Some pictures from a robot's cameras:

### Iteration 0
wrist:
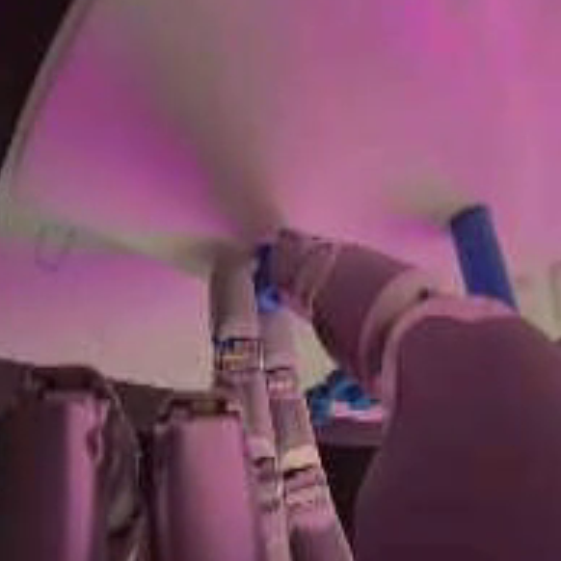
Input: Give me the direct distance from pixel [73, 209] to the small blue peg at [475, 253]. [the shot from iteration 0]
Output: About 137 mm.

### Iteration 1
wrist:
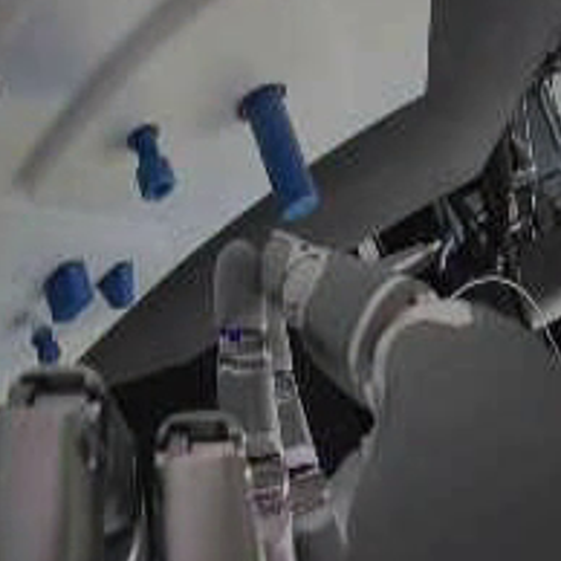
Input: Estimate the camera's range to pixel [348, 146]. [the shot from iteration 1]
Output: About 277 mm.
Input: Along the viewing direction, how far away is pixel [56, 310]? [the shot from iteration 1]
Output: About 185 mm.
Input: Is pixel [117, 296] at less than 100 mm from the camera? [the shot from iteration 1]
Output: Nope.
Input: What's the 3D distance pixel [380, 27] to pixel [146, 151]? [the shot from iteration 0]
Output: About 70 mm.
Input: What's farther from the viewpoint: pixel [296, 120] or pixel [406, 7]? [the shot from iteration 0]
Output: Pixel [296, 120].
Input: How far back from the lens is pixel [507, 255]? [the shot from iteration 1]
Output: About 647 mm.
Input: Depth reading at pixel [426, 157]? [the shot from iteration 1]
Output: About 391 mm.
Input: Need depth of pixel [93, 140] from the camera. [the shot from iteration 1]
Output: About 133 mm.
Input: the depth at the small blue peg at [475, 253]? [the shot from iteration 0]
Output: About 126 mm.
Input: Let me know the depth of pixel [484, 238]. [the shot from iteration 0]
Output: About 128 mm.
